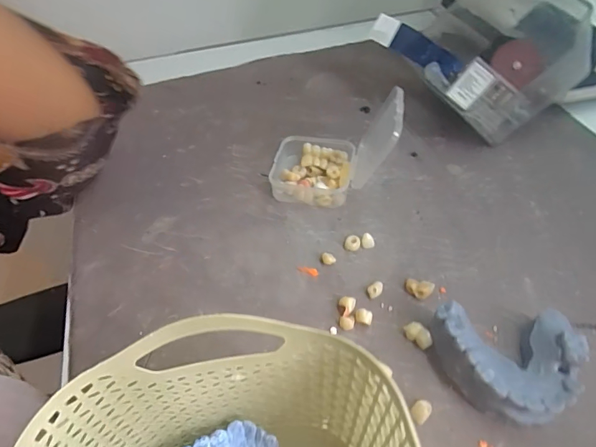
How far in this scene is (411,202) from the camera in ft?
0.967

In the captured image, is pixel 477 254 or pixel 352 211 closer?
pixel 477 254

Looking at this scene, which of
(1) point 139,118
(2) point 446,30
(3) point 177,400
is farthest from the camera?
(2) point 446,30

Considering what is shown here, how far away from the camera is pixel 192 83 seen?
0.413 m

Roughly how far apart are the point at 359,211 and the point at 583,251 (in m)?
0.136

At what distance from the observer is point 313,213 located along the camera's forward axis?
293mm

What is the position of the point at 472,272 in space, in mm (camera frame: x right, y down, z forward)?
(104, 29, 256)

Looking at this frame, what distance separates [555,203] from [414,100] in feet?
0.481

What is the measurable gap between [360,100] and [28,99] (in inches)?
10.36

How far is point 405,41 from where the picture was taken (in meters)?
0.335

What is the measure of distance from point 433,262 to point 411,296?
0.029 metres

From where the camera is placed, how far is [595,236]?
0.871ft

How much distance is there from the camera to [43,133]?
8.16 inches

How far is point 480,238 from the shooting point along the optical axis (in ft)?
0.899

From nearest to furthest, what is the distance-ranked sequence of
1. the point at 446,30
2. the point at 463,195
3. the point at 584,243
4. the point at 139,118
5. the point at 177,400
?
the point at 177,400, the point at 584,243, the point at 463,195, the point at 139,118, the point at 446,30

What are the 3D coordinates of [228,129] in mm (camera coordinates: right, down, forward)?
(-59, -80, 363)

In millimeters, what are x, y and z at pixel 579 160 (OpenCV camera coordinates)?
(210, -47, 319)

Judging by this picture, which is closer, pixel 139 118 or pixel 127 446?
pixel 127 446

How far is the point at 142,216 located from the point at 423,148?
0.709 feet

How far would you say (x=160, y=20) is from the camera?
1.872 ft

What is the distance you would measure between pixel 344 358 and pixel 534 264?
165 mm

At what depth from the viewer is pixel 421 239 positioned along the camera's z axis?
0.273 meters

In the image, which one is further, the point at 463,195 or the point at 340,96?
the point at 340,96
